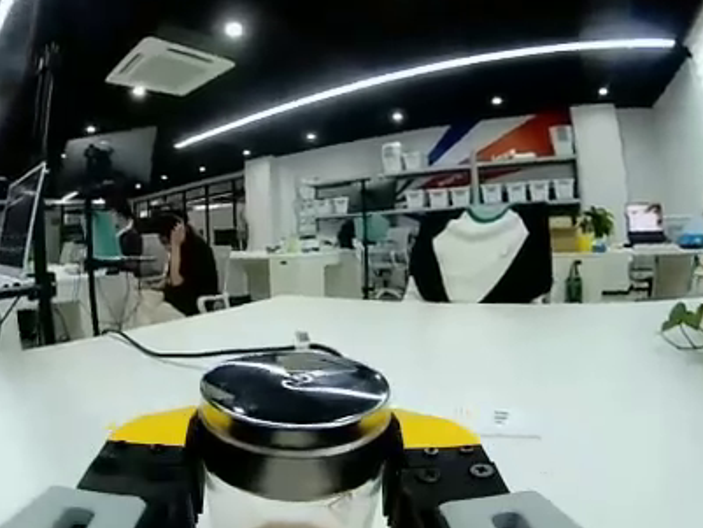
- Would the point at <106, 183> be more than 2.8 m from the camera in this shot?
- No
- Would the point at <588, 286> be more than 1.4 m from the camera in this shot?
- Yes
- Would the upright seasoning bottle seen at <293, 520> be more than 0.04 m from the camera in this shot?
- Yes
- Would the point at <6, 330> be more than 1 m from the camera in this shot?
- Yes
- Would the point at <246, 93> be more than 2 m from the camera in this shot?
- Yes
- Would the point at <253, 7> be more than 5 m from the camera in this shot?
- No
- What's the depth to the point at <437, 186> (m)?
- Roughly 5.09 m
